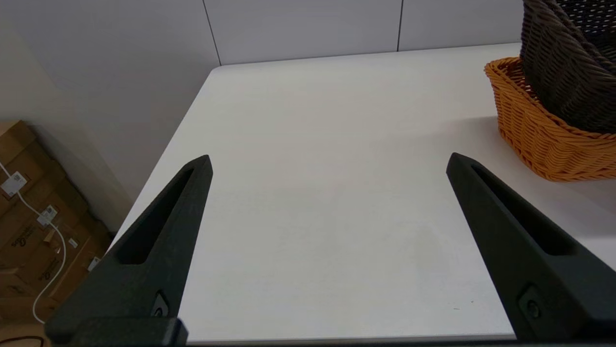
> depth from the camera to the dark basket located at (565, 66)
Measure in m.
The estimated depth of the dark basket located at (565, 66) from the camera is 0.301 m.
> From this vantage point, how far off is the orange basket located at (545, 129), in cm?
The camera is separated from the orange basket located at (545, 129) by 31.9 cm.
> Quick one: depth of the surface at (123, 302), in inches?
The z-distance from the camera to the surface at (123, 302) is 2.5 in.
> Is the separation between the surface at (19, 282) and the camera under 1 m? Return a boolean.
true
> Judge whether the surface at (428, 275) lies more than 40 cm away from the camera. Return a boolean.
false
